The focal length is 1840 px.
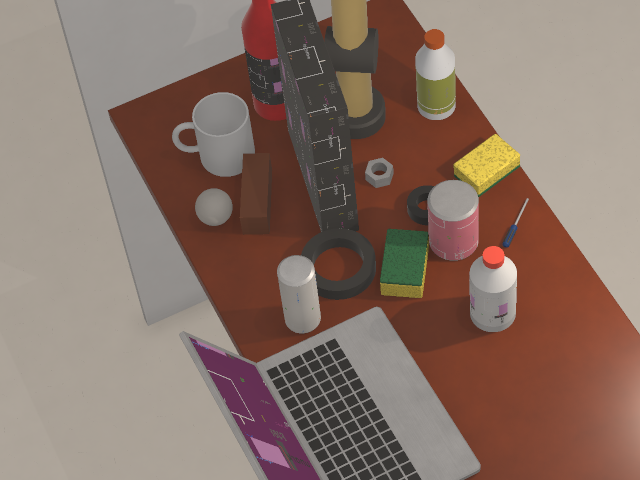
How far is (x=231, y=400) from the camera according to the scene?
8.085 feet

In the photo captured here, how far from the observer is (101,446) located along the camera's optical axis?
355.3 cm

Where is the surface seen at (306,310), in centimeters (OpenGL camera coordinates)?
(-1.9, -10.1, -263.6)

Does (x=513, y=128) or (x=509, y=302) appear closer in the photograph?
(x=509, y=302)

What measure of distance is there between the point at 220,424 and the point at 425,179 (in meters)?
0.929

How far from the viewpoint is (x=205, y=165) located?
2.862 meters

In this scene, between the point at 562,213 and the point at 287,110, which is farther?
the point at 562,213

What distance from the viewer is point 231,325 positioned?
2.705m

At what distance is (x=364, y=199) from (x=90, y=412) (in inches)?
40.04

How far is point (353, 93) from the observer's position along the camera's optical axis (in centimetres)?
281.5

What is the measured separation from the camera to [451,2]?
162.52 inches

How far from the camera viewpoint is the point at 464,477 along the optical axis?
253.0 cm

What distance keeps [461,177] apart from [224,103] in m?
0.382

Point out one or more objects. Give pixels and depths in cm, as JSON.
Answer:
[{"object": "sponge", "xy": [487, 164], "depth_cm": 279.8}, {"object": "bottle", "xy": [435, 77], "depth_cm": 280.6}]

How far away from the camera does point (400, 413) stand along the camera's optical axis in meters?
2.589

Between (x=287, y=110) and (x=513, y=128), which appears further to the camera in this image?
(x=513, y=128)

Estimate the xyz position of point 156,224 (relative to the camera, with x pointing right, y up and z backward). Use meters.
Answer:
(-0.307, 0.029, -3.458)

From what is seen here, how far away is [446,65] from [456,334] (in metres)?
0.422
